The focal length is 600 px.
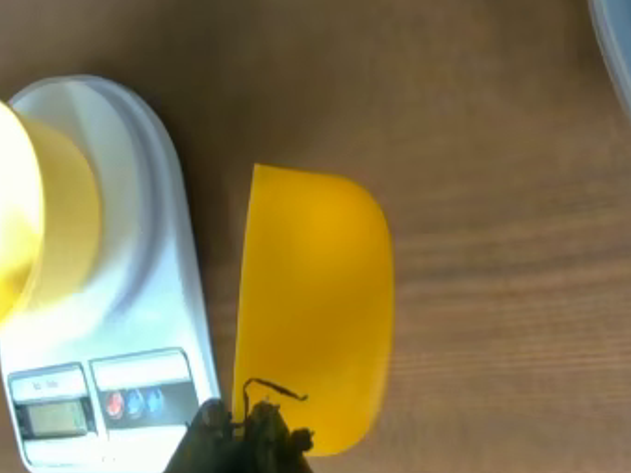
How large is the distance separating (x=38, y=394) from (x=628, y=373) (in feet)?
0.977

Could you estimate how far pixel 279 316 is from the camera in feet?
0.348

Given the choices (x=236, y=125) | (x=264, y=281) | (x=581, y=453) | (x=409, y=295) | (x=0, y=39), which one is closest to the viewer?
(x=264, y=281)

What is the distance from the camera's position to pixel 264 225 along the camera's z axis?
0.366ft

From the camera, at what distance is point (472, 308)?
253 millimetres

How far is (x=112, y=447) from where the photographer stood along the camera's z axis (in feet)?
1.046

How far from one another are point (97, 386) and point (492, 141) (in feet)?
0.766

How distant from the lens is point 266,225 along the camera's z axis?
11.2 cm

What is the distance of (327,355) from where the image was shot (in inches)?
4.26

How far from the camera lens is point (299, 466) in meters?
0.072

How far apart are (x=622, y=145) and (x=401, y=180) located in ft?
0.272

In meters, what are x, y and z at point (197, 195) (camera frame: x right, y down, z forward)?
(-0.063, -0.022, 0.316)

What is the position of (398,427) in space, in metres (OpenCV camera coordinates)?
(0.034, 0.082, 0.267)

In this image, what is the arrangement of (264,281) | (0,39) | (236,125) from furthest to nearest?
(0,39) > (236,125) > (264,281)

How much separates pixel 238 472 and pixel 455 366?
192 mm

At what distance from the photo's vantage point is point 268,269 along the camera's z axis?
0.108 metres

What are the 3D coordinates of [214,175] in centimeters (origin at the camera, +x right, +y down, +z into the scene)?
(-5.3, -3.2, 31.1)

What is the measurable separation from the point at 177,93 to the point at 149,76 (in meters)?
0.024

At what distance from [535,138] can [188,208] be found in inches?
6.49

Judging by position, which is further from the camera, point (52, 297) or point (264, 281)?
point (52, 297)

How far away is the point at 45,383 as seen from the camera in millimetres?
337

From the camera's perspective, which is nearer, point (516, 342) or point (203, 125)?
point (516, 342)

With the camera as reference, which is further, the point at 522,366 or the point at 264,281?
the point at 522,366
